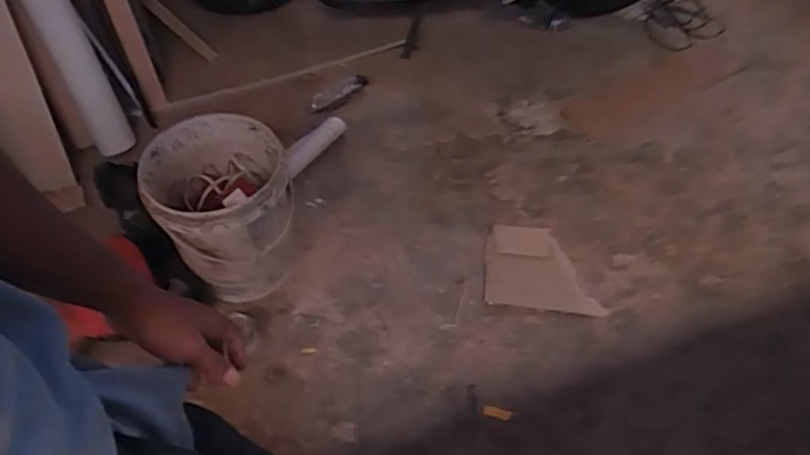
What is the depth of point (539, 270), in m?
1.536
